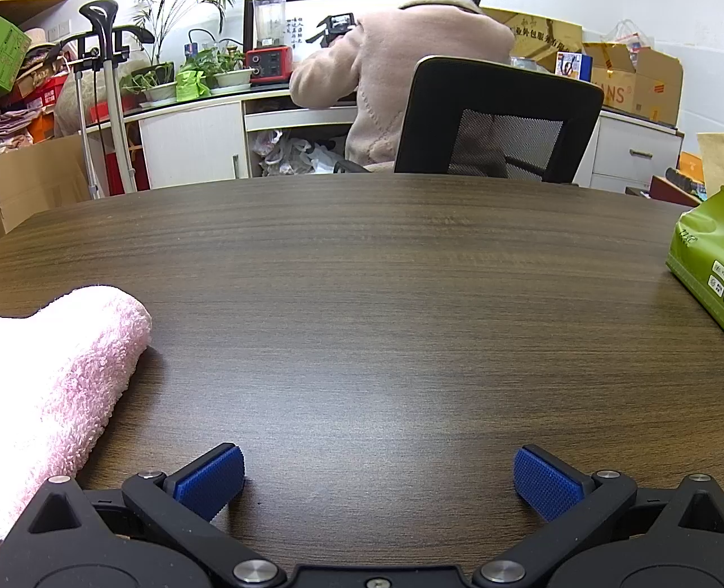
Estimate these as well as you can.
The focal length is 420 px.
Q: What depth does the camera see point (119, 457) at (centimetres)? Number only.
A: 15.2
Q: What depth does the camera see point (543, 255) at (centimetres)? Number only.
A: 30.6
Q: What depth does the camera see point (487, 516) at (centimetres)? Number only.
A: 12.9
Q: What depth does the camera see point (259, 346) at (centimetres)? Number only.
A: 21.6
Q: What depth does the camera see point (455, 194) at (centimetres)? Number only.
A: 42.5
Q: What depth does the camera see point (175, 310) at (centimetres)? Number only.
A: 24.9
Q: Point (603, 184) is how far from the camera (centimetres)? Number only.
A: 142.8
